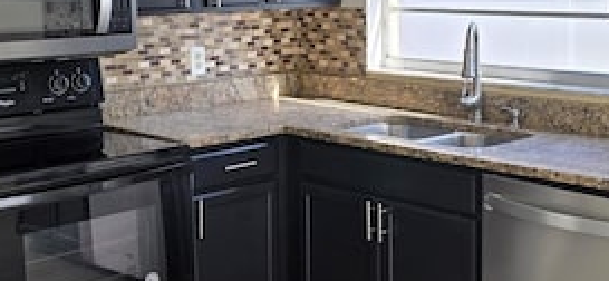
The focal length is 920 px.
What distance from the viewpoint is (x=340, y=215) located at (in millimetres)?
3254

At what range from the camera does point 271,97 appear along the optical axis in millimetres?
4095

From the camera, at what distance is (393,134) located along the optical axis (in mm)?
3505

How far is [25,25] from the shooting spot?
302cm

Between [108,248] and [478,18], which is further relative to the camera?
[478,18]

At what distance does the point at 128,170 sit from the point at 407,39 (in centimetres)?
145

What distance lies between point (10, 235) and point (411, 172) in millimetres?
1199

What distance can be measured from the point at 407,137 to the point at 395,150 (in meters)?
0.53

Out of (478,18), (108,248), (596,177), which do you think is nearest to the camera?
(596,177)

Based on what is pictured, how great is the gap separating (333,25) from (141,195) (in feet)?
4.60

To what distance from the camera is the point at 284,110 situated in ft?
12.2

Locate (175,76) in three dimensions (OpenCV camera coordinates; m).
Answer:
(-0.52, -0.26, 3.81)

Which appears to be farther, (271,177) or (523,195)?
(271,177)

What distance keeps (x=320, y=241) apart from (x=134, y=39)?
969 mm

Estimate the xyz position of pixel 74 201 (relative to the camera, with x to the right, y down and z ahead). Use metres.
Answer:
(-0.67, 0.18, 2.85)

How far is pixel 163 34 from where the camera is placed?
3755 mm

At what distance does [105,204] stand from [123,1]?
0.72 m

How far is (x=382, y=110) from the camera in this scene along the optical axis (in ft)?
12.2

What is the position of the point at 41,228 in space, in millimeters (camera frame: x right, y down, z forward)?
(-756, 250, 2802)

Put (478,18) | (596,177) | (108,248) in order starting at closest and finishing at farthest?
(596,177)
(108,248)
(478,18)

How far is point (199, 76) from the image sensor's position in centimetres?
388

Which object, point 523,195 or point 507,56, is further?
point 507,56

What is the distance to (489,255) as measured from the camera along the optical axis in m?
2.78
